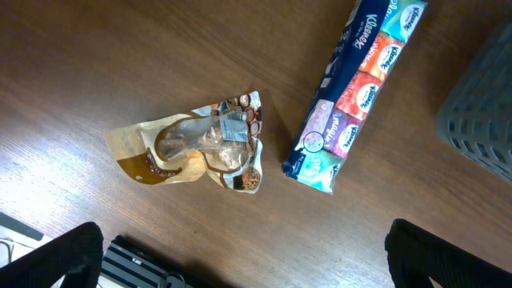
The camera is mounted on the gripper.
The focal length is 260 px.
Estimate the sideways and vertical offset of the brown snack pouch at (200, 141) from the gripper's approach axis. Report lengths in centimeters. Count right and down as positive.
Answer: -7.8, 8.2
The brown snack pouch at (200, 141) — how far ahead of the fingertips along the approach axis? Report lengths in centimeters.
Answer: 25.4
